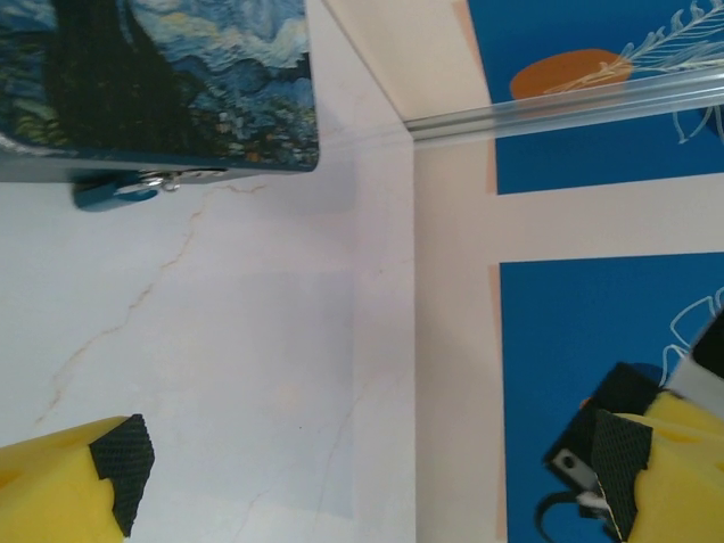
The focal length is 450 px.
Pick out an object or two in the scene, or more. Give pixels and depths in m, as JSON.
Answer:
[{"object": "counter", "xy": [224, 363], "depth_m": 0.281}]

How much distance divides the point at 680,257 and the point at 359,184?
0.470m

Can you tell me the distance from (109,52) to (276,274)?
0.726 feet

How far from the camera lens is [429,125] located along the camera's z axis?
75.9cm

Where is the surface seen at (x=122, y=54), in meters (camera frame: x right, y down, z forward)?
(-0.071, -0.065, 0.132)

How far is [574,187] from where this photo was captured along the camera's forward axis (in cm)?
68.5

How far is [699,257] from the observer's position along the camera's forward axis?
24.10 inches

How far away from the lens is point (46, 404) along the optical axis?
0.179 meters

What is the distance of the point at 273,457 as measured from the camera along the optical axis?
0.325 metres

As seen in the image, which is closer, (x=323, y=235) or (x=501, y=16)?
(x=323, y=235)

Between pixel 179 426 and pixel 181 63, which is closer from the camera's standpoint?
pixel 181 63

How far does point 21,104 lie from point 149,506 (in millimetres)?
200

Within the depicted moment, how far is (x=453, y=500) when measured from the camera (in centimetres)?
68.4

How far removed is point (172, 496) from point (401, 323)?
0.424 meters

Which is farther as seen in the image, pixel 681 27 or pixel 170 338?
pixel 681 27

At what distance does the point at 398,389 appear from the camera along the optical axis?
0.610 metres

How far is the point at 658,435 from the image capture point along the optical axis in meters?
0.078

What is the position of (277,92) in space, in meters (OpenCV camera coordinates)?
(-0.040, -0.085, 0.211)
